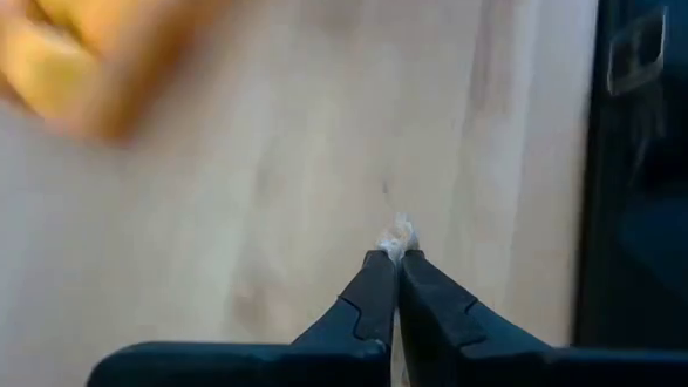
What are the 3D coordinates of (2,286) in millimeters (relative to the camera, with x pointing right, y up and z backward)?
(-226, -62, -249)

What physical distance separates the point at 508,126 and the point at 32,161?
339 millimetres

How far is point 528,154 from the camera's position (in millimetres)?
280

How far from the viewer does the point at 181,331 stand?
25.1 cm

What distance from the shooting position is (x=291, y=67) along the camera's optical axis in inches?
11.02

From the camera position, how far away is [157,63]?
10.79 inches

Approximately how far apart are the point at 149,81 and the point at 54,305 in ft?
0.540

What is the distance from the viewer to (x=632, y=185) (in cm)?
27.5

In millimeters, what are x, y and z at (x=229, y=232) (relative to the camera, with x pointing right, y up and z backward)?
(-79, -27, -261)

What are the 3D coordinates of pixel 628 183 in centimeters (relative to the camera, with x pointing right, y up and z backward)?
(21.0, 0.7, -27.5)

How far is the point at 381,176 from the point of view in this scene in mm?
272

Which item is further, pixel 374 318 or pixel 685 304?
pixel 685 304

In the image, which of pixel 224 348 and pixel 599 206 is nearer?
pixel 224 348

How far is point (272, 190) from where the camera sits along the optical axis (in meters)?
0.267

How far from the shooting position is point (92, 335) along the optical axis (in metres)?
0.248

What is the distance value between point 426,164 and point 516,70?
4.06 inches

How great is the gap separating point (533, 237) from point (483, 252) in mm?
40

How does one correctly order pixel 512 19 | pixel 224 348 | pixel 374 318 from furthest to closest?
pixel 512 19 > pixel 374 318 > pixel 224 348

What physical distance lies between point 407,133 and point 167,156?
17.1 cm

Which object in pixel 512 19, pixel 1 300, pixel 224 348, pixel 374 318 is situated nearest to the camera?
pixel 224 348

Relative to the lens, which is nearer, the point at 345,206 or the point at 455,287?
the point at 455,287

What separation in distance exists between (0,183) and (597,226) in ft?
1.381

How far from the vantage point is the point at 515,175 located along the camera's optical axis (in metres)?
0.277
